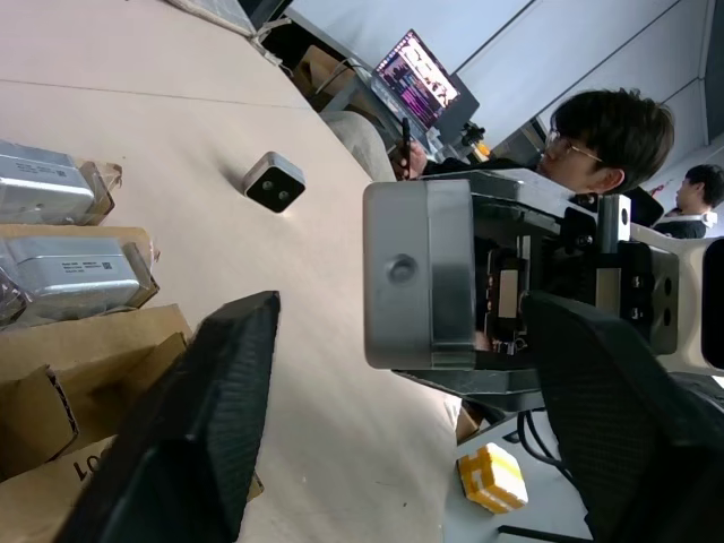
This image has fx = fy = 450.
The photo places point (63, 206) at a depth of 19.2 cm.
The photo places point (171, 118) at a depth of 37.5 cm.
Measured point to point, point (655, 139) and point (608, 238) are 101.9 cm apart.
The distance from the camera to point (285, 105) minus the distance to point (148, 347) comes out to 44.2 cm.
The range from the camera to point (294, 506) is 23.3 cm.
